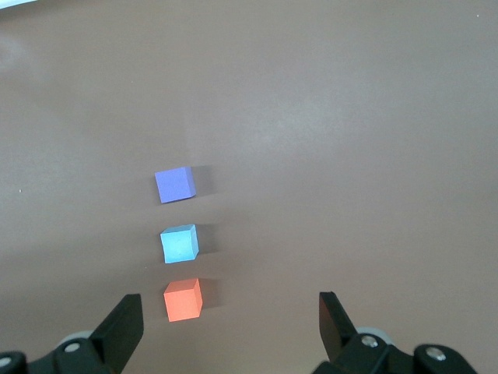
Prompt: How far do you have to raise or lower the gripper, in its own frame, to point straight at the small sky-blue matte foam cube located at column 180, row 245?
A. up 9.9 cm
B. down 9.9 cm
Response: B

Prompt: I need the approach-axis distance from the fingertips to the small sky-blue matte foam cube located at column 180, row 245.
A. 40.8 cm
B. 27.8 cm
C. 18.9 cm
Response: A

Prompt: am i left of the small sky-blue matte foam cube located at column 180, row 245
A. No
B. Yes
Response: A

